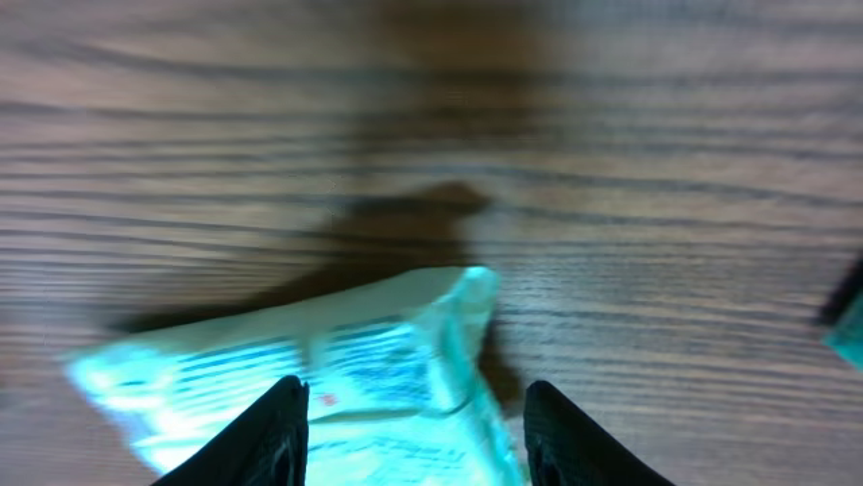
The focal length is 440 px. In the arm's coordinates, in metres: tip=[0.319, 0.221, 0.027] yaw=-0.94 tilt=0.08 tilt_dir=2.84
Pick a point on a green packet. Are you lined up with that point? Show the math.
Green packet: pixel (379, 342)
Going straight down, the gripper lands at: (428, 383)
Offset right in the picture ≈ -0.011 m
Offset up in the picture ≈ 0.009 m
Picture right, in the arm's axes = (cos(yaw), sin(yaw)) = (cos(-0.94), sin(-0.94)) = (0.590, -0.808)
Picture up, in the arm's axes = (-sin(yaw), cos(yaw)) = (0.808, 0.590)
Move = offset right * picture right + offset up * picture up = -0.011 * (0.590, -0.808) + 0.009 * (0.808, 0.590) = (0.001, 0.014) m
Goal = tip + move = (0.319, 0.221) + (0.001, 0.014) = (0.320, 0.235) m
Length of the move = sqrt(0.001^2 + 0.014^2) = 0.014 m
Lined up (within 0.02 m)? 0.014 < 0.02, so yes
